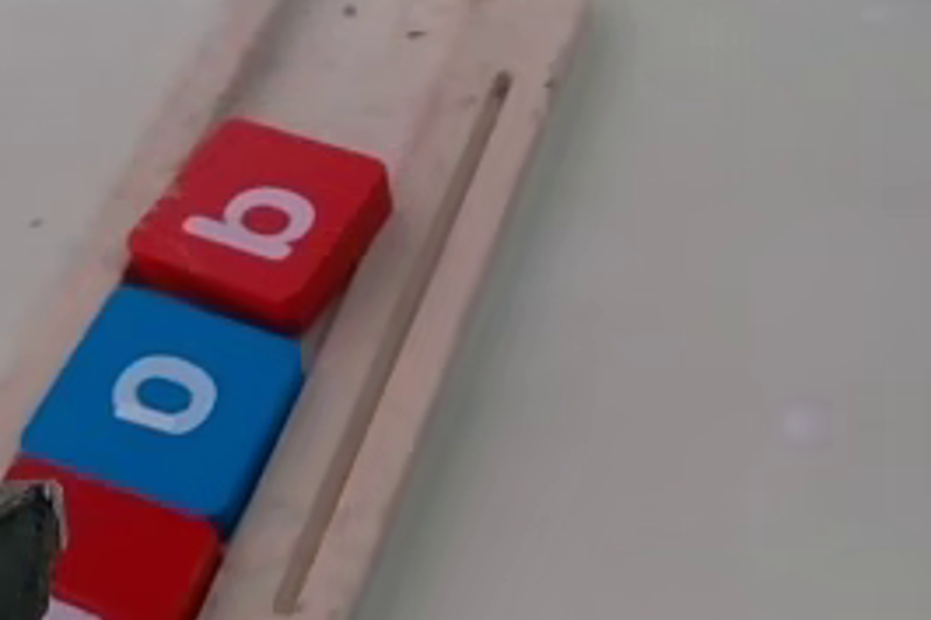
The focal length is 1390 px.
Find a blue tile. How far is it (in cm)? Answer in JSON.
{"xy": [169, 404], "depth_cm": 19.0}
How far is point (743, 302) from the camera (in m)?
0.21
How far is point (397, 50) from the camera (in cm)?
23.7
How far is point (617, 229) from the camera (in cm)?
21.9
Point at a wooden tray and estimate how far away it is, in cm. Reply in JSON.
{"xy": [407, 47], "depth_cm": 23.7}
